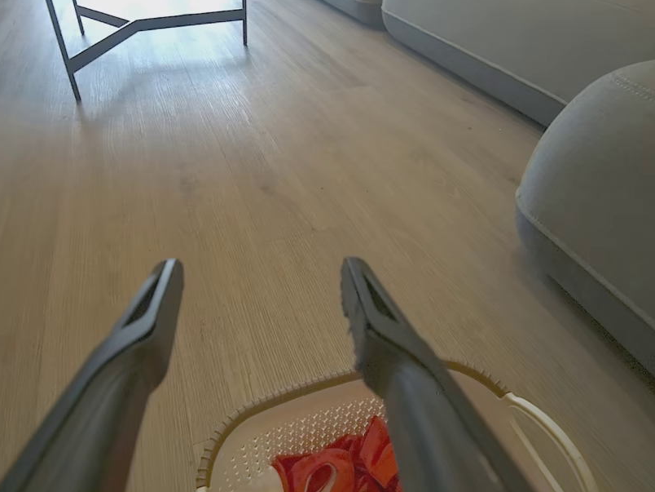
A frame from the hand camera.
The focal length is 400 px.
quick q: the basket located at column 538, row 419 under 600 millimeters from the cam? yep
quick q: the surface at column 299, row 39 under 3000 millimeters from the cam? yep
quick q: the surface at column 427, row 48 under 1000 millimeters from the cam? nope
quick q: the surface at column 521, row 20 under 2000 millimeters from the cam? yep
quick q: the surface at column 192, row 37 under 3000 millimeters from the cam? yep
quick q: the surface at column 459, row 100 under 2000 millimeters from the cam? yep
